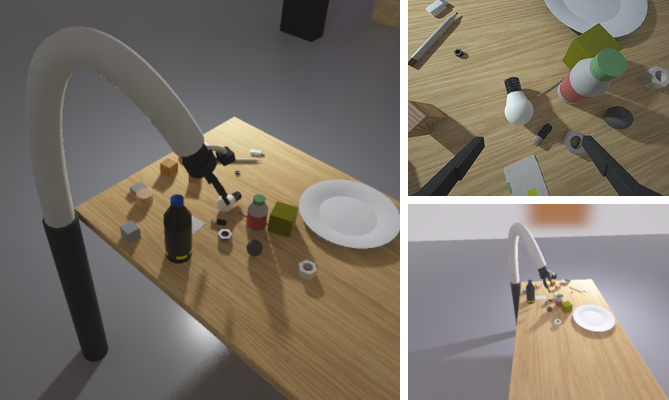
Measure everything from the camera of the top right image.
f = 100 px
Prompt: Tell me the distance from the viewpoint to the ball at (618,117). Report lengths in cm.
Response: 15.7

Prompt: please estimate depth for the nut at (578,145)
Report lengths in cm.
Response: 16.9

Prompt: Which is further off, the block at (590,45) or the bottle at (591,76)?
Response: block

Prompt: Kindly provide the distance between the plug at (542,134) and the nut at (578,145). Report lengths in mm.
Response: 65

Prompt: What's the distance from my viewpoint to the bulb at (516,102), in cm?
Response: 14.1

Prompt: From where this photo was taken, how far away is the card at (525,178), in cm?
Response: 15.9

